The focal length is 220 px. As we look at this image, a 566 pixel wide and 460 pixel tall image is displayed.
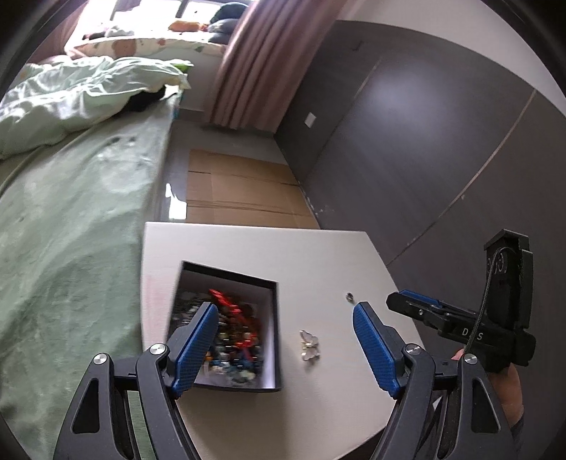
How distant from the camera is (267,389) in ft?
0.479

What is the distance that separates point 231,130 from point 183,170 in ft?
2.287

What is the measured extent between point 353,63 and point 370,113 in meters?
0.397

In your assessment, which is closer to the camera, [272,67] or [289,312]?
[289,312]

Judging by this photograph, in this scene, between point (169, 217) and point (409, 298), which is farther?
point (169, 217)

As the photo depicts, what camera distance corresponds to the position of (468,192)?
50.0 centimetres

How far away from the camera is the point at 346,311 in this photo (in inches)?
12.16

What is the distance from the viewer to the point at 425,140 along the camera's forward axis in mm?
636

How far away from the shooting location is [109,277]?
196 mm

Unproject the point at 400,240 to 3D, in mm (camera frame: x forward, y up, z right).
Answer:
(735, -34, 437)

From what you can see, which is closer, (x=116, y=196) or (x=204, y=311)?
(x=204, y=311)

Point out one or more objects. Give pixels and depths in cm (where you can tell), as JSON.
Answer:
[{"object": "small ring", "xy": [349, 296]}, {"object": "white table", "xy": [318, 255], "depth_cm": 36.5}, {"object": "black open box", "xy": [273, 320], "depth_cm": 20.0}, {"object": "dark wall", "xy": [425, 140], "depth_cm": 63.6}, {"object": "green sheet", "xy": [69, 230]}, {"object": "red cord bracelet", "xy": [225, 301]}]

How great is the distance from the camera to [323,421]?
0.587ft

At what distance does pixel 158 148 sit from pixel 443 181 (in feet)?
2.763

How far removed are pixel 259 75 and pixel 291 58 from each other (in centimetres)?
25.5

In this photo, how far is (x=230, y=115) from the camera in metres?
1.386

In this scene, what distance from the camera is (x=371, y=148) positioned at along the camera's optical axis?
87.0 centimetres

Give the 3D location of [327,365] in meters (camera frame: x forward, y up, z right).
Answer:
(0.237, -0.171, 0.056)
